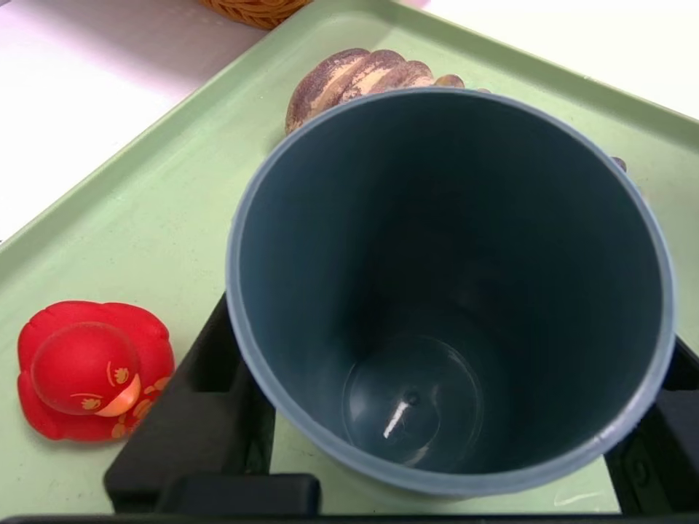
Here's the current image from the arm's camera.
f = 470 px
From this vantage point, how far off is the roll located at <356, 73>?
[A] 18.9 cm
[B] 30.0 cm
A
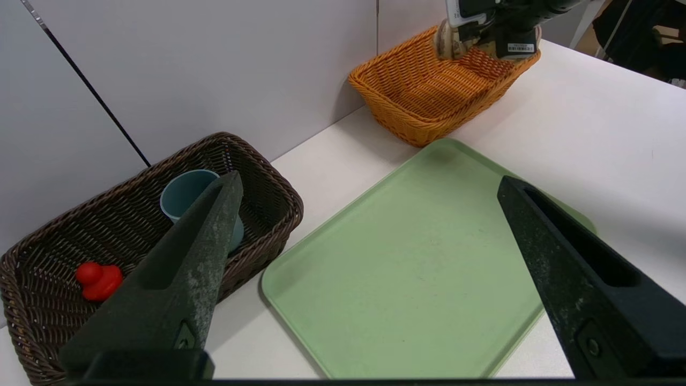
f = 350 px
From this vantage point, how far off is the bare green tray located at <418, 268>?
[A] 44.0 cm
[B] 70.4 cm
A
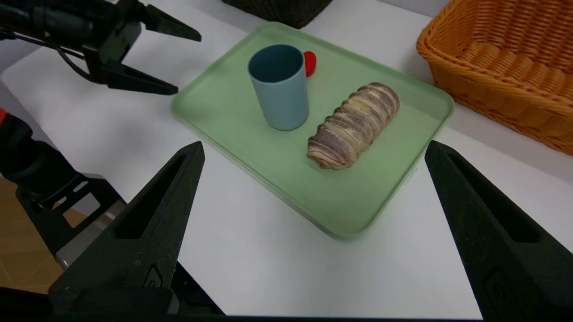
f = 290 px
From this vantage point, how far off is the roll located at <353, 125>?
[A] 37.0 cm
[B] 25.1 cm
A
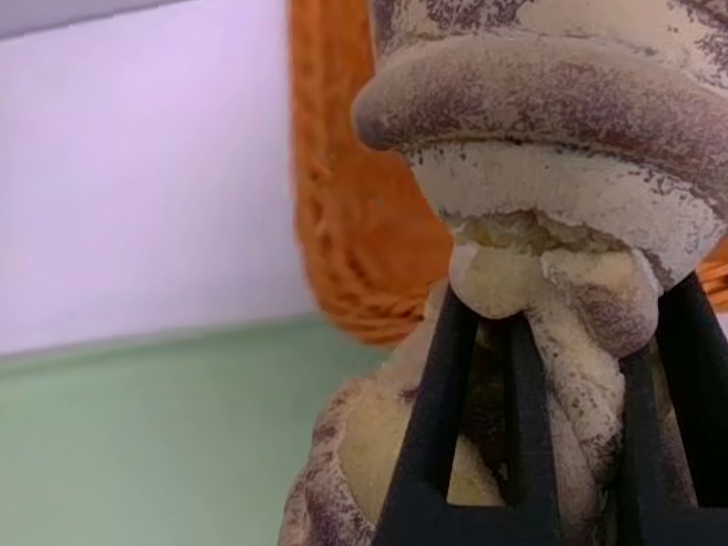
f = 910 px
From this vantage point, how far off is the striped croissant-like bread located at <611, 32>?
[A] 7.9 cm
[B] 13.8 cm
A
